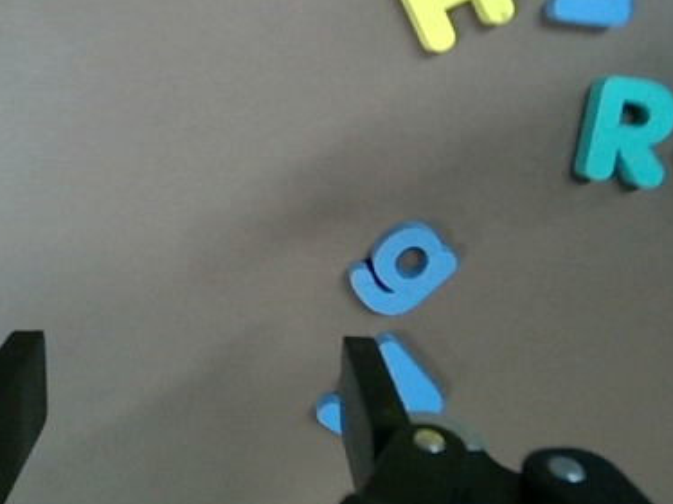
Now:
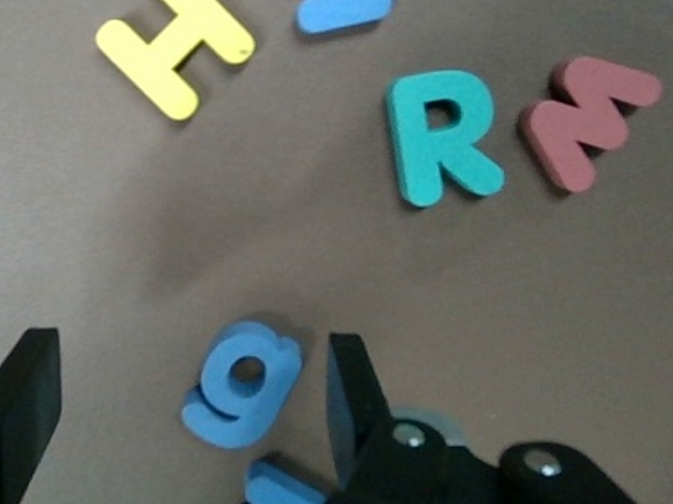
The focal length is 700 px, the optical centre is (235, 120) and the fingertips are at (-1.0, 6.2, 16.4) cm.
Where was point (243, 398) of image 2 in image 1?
[403, 278]
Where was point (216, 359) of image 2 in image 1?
[392, 241]
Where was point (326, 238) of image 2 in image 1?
[505, 181]
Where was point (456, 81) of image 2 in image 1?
[655, 93]
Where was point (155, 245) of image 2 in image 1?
[374, 141]
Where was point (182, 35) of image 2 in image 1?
out of view
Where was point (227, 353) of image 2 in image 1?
[402, 240]
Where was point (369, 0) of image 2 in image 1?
[611, 9]
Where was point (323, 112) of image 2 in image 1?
[540, 82]
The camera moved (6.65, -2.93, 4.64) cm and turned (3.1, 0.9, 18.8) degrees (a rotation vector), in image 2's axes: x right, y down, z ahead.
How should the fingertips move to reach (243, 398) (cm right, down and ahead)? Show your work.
Match in image 1: (403, 278)
Lens distortion: small
Without the rotation = (403, 278) rotated by (-3.1, -0.9, -18.8) degrees = (442, 255)
Parallax in x = 442 - 243 = 199 px
Pixels from centre = 442 - 235 = 207 px
Depth = (focal length · move right - pixels from centre · move ahead) / parallax = (700 · 6.65 - 207 · 4.64) / 199 = (4655 - 960.48) / 199 = 3694.52 / 199 = 18.6 cm
Right of the camera = (x - centre x) · depth / focal length = (243 - 235) · 18.6 / 700 = 0.2 cm
Down from the camera = (y - centre y) · depth / focal length = (398 - 120) · 18.6 / 700 = 7.4 cm
From the fingertips = (right, down, depth) - fingertips = (0.2, 7.4, 18.6) - (-1.0, 6.2, 16.4) = (1.2, 1.2, 2.2) cm
Between the fingers? no
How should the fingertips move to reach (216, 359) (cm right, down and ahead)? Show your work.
Match in image 1: (392, 241)
Lens distortion: small
Without the rotation = (392, 241) rotated by (-3.1, -0.9, -18.8) degrees = (419, 223)
Parallax in x = 419 - 216 = 203 px
Pixels from centre = 419 - 235 = 184 px
Depth = (focal length · move right - pixels from centre · move ahead) / parallax = (700 · 6.65 - 184 · 4.64) / 203 = (4655 - 853.76) / 203 = 3801.24 / 203 = 18.7 cm
Right of the camera = (x - centre x) · depth / focal length = (216 - 235) · 18.7 / 700 = -0.5 cm
Down from the camera = (y - centre y) · depth / focal length = (359 - 120) · 18.7 / 700 = 6.4 cm
From the fingertips = (right, down, depth) - fingertips = (-0.5, 6.4, 18.7) - (-1.0, 6.2, 16.4) = (0.5, 0.2, 2.3) cm
Between the fingers? no
